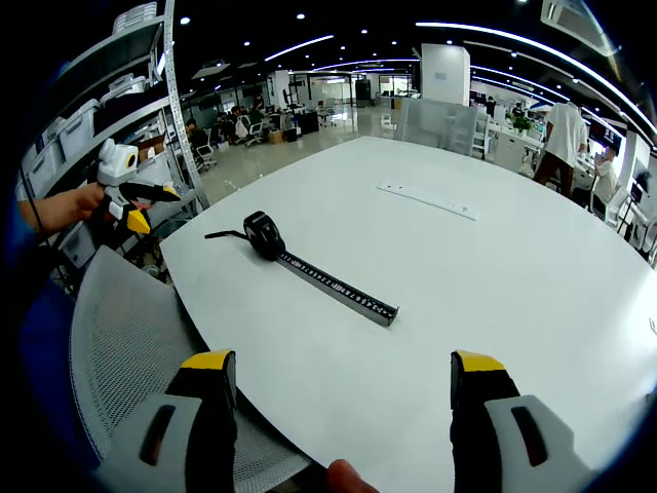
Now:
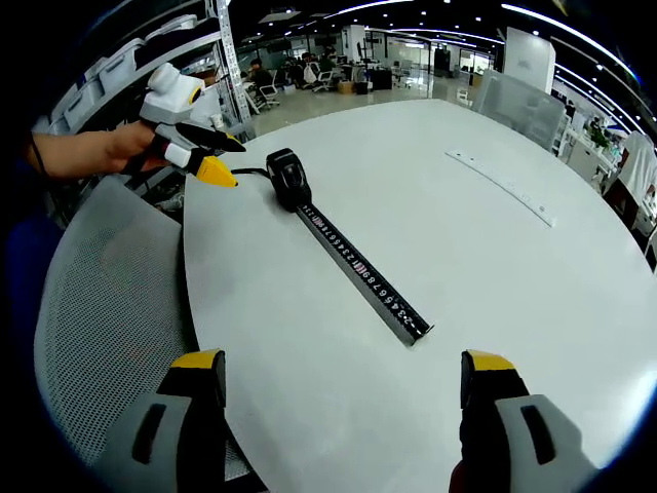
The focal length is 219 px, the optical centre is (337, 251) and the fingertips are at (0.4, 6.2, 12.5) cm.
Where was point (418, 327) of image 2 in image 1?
[388, 312]
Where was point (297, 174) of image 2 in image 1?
[273, 230]
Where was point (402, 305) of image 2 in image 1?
[374, 302]
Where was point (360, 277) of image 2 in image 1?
[340, 293]
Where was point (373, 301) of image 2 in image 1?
[353, 305]
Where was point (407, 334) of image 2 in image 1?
[383, 318]
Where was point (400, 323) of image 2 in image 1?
[376, 313]
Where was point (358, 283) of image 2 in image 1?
[339, 297]
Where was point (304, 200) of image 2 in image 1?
[280, 250]
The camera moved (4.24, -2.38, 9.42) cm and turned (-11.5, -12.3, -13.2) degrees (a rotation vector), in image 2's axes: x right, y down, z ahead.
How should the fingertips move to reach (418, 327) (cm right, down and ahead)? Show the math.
Same point in image 1: (388, 312)
Lens distortion: small
Without the rotation = (388, 312) rotated by (11.5, 12.3, 13.2) degrees = (426, 285)
Disparity in y = 285 - 327 = -42 px
Pixels from centre = 285 - 251 = 34 px
Depth = (focal length * move down - pixels from centre * move ahead) / disparity = (219 * (-2.38) - 34 * 9.42) / (-42) = (-521.22 - 320.28) / (-42) = -841.5 / (-42) = 20.0 cm
Right of the camera ~ 8.1 cm
Down from the camera ~ 7.6 cm
Offset = (right, down, depth) - fingertips = (8.1, 7.6, 20.0) - (0.4, 6.2, 12.5) = (7.7, 1.4, 7.5) cm
If I closed now, would that point be between the fingertips? no
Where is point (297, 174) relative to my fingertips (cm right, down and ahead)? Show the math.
Same point in image 1: (273, 230)
Lens distortion: small
Without the rotation = (273, 230) rotated by (11.5, 12.3, 13.2) degrees = (331, 177)
Disparity in x = 331 - 297 = 34 px
Pixels from centre = 331 - 337 = -6 px
Depth = (focal length * move right - pixels from centre * move ahead) / disparity = (219 * 4.24 - (-6) * 9.42) / 34 = (928.56 - (-56.52)) / 34 = 985.08 / 34 = 29.0 cm
Right of the camera ~ -5.7 cm
Down from the camera ~ -10.9 cm
Offset = (right, down, depth) - fingertips = (-5.7, -10.9, 29.0) - (0.4, 6.2, 12.5) = (-6.1, -17.1, 16.5) cm
If I closed now, would that point be between the fingertips? no
